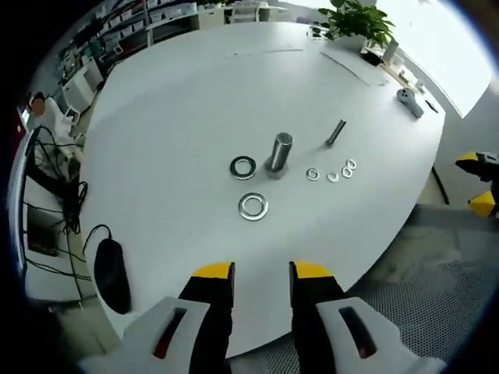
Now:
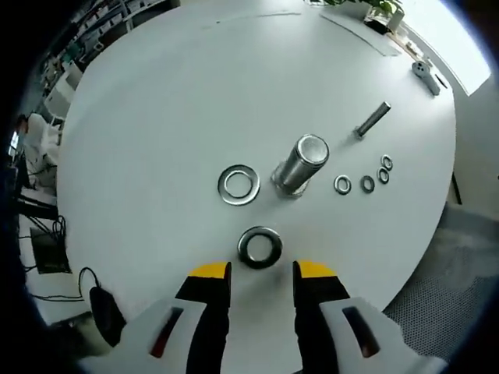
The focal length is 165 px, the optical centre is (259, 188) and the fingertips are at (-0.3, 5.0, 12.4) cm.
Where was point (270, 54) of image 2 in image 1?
[273, 84]
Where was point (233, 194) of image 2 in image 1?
[239, 172]
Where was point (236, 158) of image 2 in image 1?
[243, 152]
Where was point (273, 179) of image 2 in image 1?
[266, 164]
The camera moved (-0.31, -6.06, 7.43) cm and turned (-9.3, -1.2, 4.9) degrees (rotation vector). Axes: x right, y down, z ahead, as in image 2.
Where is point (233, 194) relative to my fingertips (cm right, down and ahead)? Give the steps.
Same point in image 1: (239, 172)
Lens distortion: small
Without the rotation = (239, 172) rotated by (9.3, 1.2, -4.9) degrees = (239, 146)
Shift in y = 146 - 194 = -48 px
Pixels from centre = 146 - 188 = -42 px
Depth = (focal length · move down - pixels from centre · move ahead) / shift = (165 · (-6.06) - (-42) · 7.43) / (-48) = (-999.9 - (-312.06)) / (-48) = -687.84 / (-48) = 14.3 cm
Right of the camera = (x - centre x) · depth / focal length = (233 - 259) · 14.3 / 165 = -2.3 cm
Down from the camera = (y - centre y) · depth / focal length = (194 - 188) · 14.3 / 165 = 0.5 cm
Offset = (right, down, depth) - fingertips = (-2.3, 0.5, 14.3) - (-0.3, 5.0, 12.4) = (-2.0, -4.5, 1.9) cm
Would the fingertips close on that exact spot? no
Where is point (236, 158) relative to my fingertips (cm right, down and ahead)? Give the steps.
Same point in image 1: (243, 152)
Lens distortion: small
Without the rotation = (243, 152) rotated by (9.3, 1.2, -4.9) degrees = (241, 124)
Shift in y = 124 - 158 = -34 px
Pixels from centre = 124 - 188 = -64 px
Depth = (focal length · move down - pixels from centre · move ahead) / shift = (165 · (-6.06) - (-64) · 7.43) / (-34) = (-999.9 - (-475.52)) / (-34) = -524.38 / (-34) = 15.4 cm
Right of the camera = (x - centre x) · depth / focal length = (236 - 259) · 15.4 / 165 = -2.1 cm
Down from the camera = (y - centre y) · depth / focal length = (158 - 188) · 15.4 / 165 = -2.8 cm
Offset = (right, down, depth) - fingertips = (-2.1, -2.8, 15.4) - (-0.3, 5.0, 12.4) = (-1.8, -7.8, 3.0) cm
Would the fingertips close on that exact spot? no
